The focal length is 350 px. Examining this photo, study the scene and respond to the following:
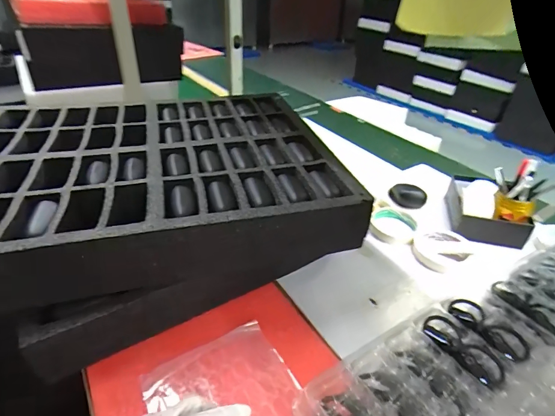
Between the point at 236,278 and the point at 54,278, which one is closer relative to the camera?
the point at 54,278

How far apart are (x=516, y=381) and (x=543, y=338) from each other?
89 mm

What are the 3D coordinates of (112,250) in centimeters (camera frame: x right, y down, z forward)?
(-17.8, 4.6, 38.2)

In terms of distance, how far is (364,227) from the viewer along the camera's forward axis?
0.48m

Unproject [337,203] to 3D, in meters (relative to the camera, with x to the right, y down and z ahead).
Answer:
(0.074, -0.006, 0.443)

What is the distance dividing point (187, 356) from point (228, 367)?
0.174 feet

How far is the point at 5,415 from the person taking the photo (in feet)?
2.32

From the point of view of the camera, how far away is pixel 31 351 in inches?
14.28

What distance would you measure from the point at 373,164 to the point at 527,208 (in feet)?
1.18

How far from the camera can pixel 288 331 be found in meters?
0.45

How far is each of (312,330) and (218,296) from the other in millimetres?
138

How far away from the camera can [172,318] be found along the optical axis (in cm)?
46.0

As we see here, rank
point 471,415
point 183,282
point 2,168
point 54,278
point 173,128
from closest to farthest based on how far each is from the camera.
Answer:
point 471,415, point 54,278, point 183,282, point 2,168, point 173,128

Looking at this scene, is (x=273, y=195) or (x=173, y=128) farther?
(x=173, y=128)

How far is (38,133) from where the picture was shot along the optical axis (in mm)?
591

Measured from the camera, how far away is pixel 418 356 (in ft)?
1.23

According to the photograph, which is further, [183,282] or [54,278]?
[183,282]

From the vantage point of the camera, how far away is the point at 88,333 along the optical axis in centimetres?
39.1

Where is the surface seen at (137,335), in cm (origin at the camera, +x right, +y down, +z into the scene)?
(-17.2, 15.6, 43.6)

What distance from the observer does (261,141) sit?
23.35 inches

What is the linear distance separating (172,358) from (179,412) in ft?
0.38

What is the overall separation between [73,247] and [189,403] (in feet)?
0.64

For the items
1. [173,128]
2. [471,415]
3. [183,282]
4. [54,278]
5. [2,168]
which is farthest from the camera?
[173,128]
